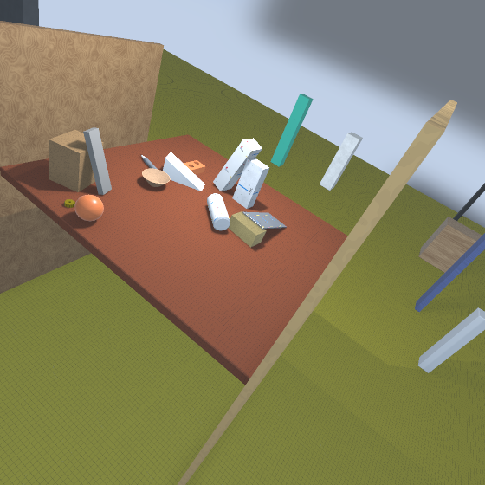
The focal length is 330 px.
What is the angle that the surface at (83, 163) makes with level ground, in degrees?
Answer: around 90°
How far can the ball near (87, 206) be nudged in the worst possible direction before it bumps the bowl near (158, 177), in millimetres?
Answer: around 206 mm
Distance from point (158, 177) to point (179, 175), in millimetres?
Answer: around 70 mm
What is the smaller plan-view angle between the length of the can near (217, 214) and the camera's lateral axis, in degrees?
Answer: around 76°
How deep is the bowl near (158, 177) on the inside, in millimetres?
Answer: around 29 mm
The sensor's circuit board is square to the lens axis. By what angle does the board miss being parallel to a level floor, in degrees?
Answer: around 55°
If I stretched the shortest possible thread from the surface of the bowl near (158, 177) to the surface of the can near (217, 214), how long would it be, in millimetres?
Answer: around 135 mm
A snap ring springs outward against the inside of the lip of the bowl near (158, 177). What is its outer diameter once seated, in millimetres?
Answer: around 87 mm
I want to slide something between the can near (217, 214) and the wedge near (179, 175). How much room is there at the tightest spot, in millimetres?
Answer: around 82 mm
